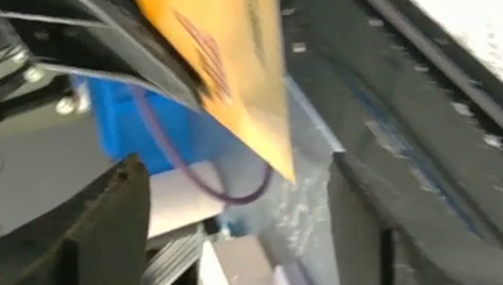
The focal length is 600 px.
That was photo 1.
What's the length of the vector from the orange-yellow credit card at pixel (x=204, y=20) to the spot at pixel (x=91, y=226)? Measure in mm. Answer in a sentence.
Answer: I'd say 60 mm.
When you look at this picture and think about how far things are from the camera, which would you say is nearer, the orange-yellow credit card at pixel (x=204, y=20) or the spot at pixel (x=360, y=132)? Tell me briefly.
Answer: Going with the orange-yellow credit card at pixel (x=204, y=20).
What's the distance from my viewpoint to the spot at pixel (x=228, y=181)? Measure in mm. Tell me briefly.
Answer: Close to 789 mm.
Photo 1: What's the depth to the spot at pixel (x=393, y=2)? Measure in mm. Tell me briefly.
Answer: Roughly 369 mm.
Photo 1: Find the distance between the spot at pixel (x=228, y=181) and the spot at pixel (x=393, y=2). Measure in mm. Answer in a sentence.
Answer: The distance is about 458 mm.
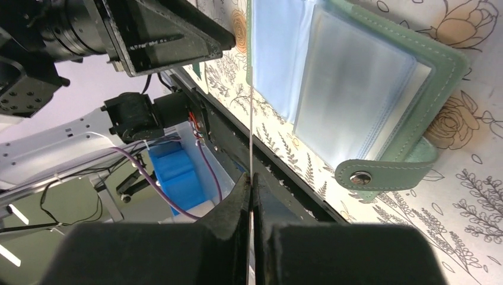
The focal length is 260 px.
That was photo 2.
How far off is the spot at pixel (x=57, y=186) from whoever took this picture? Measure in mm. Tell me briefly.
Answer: 786 mm from the camera.
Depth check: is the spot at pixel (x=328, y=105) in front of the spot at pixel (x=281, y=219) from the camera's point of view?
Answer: No.
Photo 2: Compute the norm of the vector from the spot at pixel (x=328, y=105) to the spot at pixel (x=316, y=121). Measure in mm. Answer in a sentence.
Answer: That's roughly 16 mm.
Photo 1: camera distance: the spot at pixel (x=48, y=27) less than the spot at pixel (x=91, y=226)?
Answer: No.
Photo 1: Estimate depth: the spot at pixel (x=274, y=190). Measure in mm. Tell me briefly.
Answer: About 641 mm from the camera.
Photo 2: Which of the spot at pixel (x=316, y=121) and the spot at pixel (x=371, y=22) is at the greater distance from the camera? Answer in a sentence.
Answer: The spot at pixel (x=316, y=121) is farther.
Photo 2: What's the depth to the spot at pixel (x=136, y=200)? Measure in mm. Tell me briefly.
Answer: Around 1499 mm.
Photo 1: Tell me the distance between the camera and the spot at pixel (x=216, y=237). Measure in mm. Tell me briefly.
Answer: Roughly 884 mm.
